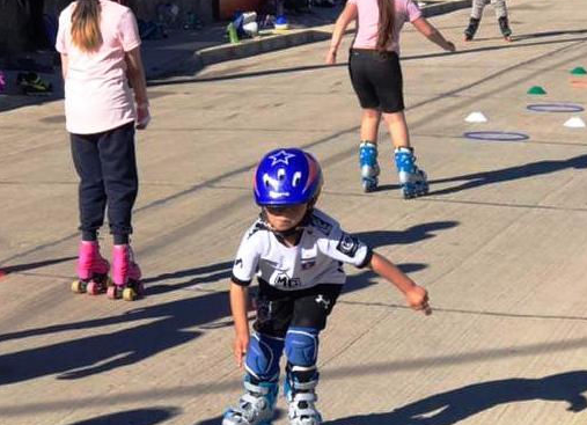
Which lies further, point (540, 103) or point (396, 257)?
point (540, 103)

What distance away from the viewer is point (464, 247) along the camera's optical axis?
8.34 m

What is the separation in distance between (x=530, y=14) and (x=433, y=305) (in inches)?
770

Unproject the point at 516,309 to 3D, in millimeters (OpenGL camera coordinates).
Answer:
(1144, -498, -7025)

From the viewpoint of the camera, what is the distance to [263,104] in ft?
48.7

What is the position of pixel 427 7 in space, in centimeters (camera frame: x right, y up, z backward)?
(266, 405, -2719)

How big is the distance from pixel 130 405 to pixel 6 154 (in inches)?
266

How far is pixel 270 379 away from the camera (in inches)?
205

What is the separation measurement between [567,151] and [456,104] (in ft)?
9.40

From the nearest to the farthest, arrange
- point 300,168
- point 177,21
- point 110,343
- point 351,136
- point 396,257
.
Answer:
point 300,168
point 110,343
point 396,257
point 351,136
point 177,21

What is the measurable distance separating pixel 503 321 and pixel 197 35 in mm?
15910

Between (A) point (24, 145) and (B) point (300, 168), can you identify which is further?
(A) point (24, 145)

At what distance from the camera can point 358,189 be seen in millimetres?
10046

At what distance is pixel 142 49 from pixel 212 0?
424cm

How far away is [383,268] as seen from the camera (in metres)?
4.91

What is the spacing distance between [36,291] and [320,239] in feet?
9.98

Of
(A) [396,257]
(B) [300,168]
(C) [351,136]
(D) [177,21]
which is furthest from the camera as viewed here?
(D) [177,21]

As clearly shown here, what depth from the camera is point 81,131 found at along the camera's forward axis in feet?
23.9

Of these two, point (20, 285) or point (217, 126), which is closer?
point (20, 285)

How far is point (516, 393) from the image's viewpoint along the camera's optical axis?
5801 millimetres

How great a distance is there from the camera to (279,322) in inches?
202

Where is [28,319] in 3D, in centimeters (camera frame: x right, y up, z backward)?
(-137, -55, -708)

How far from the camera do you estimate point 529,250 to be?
8.20 metres
